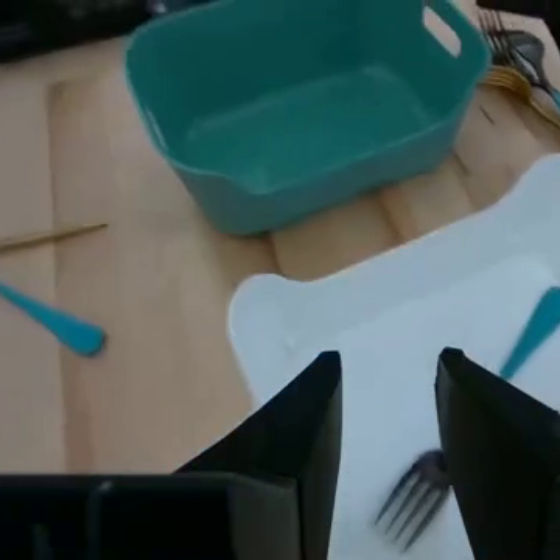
forward gap from the fingertips along the approach axis to the blue-handled fork at x=539, y=324 - 0.16m.
the blue-handled fork at x=539, y=324 left/right of gripper - Right.
